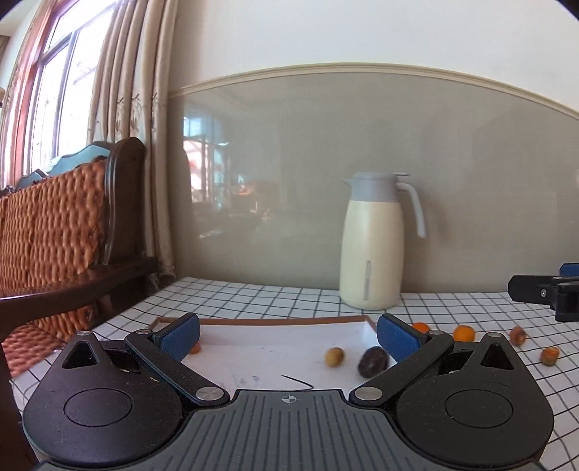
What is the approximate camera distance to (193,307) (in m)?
0.54

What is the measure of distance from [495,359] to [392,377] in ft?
0.15

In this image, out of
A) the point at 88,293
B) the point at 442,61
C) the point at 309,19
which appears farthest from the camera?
the point at 309,19

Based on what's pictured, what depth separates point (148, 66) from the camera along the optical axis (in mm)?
610

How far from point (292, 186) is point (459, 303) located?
19.50 inches

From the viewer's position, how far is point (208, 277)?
2.514 ft

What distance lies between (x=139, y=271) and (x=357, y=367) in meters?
0.58

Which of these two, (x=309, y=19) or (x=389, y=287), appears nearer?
(x=389, y=287)

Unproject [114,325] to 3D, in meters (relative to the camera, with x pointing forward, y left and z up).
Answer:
(0.429, 0.334, -0.145)

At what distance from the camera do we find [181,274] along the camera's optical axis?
0.79 metres

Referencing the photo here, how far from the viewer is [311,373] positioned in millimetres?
338

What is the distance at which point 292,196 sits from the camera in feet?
2.20

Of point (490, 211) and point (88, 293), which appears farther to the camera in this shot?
point (490, 211)

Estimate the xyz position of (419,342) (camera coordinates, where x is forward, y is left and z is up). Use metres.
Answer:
(0.095, -0.052, -0.037)

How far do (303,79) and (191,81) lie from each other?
1.170ft

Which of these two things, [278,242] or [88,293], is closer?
[88,293]

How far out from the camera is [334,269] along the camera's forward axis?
67.8cm

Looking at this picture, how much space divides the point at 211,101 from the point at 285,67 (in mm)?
230

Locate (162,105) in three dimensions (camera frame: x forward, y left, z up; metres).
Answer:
(0.648, 0.370, 0.421)

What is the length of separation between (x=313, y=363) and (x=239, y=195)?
0.49 m

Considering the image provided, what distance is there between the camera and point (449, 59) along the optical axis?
19.87 inches

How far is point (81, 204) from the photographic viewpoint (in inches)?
23.38

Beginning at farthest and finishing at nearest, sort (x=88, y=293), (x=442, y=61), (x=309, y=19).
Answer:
(x=309, y=19) > (x=442, y=61) > (x=88, y=293)
